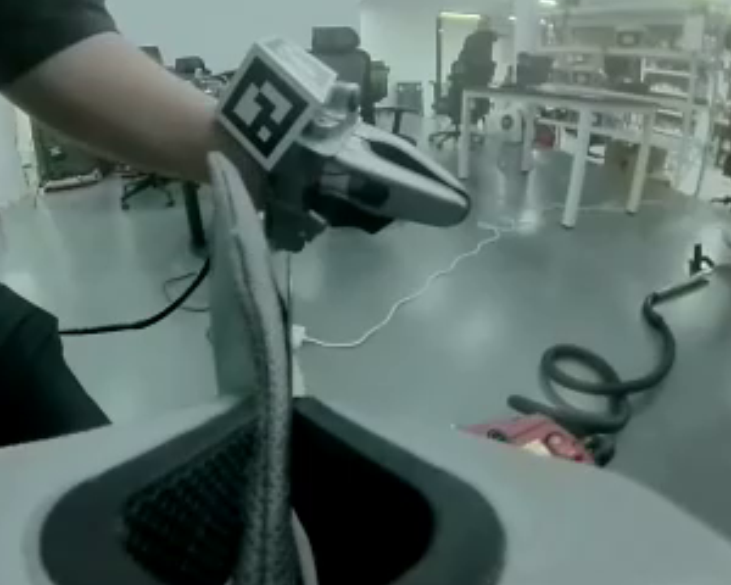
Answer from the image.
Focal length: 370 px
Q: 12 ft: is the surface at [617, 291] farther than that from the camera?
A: no
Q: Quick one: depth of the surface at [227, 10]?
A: 9.4 ft
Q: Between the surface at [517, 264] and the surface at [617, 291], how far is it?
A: 1.6 ft
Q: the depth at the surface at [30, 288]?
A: 4.6 ft
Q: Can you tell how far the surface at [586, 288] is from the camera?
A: 5.3 ft
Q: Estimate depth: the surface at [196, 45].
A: 9.3 ft
